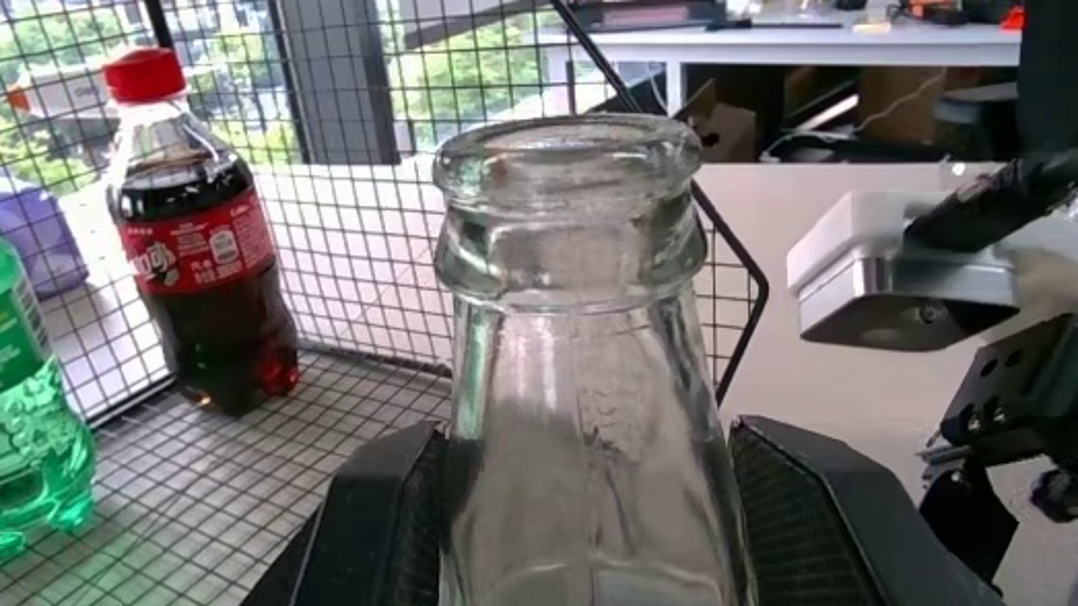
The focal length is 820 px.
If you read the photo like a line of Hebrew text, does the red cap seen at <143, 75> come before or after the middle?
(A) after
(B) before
(A)

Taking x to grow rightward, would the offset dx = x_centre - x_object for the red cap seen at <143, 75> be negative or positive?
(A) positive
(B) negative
(A)

